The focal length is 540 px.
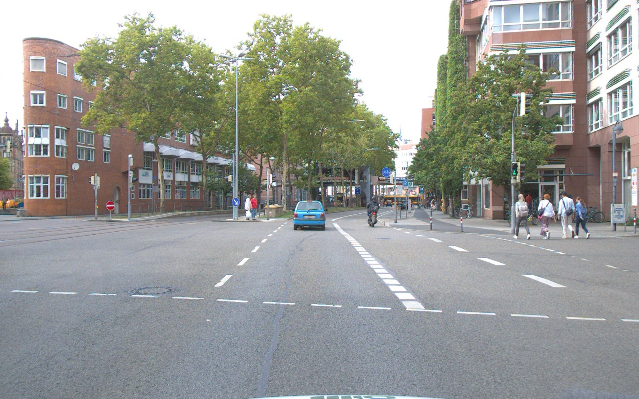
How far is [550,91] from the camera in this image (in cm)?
3418

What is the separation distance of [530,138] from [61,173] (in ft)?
153

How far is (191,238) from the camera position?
62.4 feet

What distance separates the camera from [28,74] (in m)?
55.5

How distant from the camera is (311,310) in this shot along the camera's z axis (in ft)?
23.7

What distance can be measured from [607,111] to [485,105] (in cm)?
791

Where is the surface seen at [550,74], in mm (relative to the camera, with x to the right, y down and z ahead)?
(14581, -7517, 34710)

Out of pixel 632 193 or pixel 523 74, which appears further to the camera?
pixel 523 74

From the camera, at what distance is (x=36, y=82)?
55.5 metres

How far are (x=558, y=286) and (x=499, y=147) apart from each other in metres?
22.3

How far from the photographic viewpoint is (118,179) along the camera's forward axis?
6771 centimetres

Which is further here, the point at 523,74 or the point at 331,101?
the point at 331,101

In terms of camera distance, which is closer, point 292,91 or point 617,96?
point 617,96

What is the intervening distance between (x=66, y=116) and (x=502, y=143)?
46.9m

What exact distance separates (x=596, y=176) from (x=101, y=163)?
2076 inches

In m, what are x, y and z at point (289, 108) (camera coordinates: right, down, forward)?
(-2.78, -6.53, 41.73)

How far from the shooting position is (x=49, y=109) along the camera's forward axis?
184ft

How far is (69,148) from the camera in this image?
5838 centimetres

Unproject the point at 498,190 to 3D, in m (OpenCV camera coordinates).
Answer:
(12.76, -0.44, 39.49)

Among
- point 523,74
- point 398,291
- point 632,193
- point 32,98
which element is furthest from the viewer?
point 32,98

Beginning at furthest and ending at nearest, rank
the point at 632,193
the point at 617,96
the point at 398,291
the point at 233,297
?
the point at 617,96 > the point at 632,193 > the point at 398,291 > the point at 233,297

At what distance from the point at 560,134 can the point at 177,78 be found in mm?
31338

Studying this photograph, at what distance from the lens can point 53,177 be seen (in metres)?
56.0
